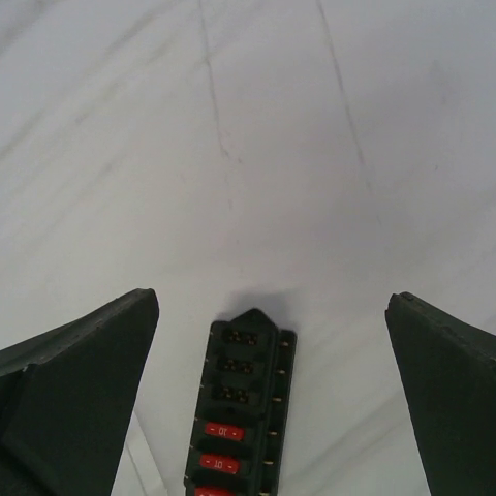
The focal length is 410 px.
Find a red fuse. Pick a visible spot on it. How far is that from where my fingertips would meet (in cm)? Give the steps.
Where the fingertips would meet: at (264, 299), depth ≈ 14.9 cm
Red fuse: at (216, 429), depth ≈ 22.3 cm
Ahead = object depth - fingertip depth = 22.3 - 14.9 = 7.4 cm
Right of the fingertips ≈ -2.9 cm
Down from the fingertips ≈ 8.1 cm
Distance = √(ahead² + right² + down²) = √(7.4² + (-2.9)² + 8.1²) = 11.3 cm
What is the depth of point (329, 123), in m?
0.282
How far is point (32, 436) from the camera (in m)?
0.074
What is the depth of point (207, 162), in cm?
28.9
